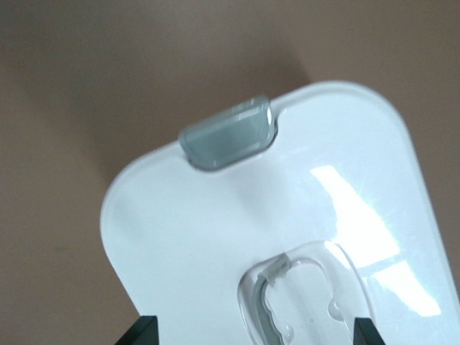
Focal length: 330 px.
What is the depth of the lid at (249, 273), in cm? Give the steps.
Real span ~ 24.0 cm
Edges: (136, 307), (434, 220)
Span in the image = sqrt((434 - 136)**2 + (307 - 220)**2) = 310 px
Distance from the camera = focal length * real span / span in the image = 330 * 24.0 / 310 = 25.5 cm
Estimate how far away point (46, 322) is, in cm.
39.6
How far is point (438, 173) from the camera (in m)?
0.40
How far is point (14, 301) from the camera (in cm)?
38.7
